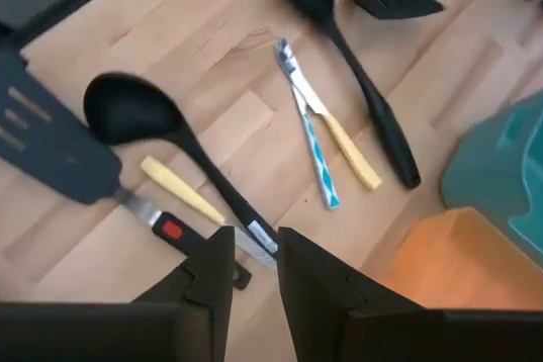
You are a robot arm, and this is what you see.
Is the horizontal gap from the black plastic ladle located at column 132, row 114 to the left edge bigger than half the image width? -> No.
A stop to keep the black plastic ladle from being dragged toward the gripper should go on which side of the black plastic ladle, right or left, in the camera's view? -> Right.
